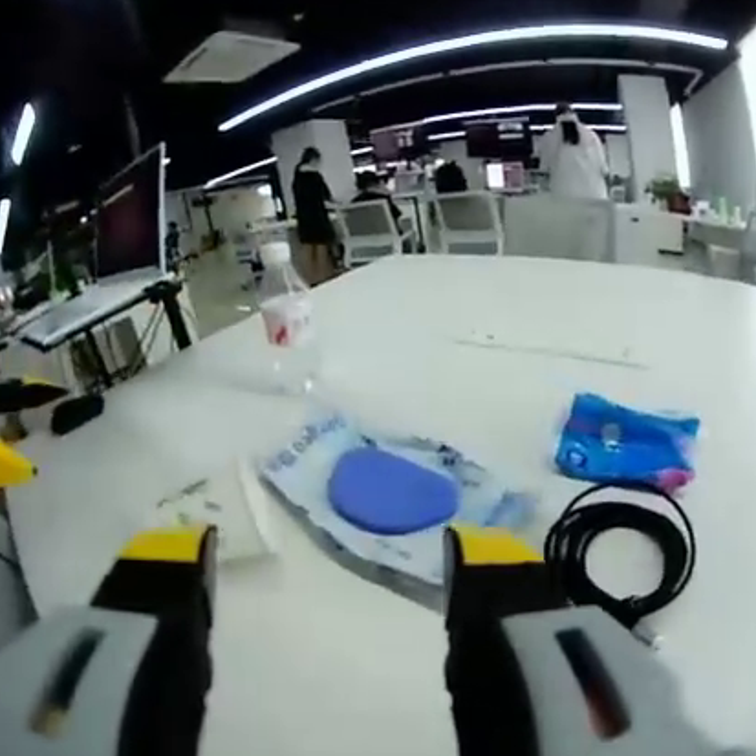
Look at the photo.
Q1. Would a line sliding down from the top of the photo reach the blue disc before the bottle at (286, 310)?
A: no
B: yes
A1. A

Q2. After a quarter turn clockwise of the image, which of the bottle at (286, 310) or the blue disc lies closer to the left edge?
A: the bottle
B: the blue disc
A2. B

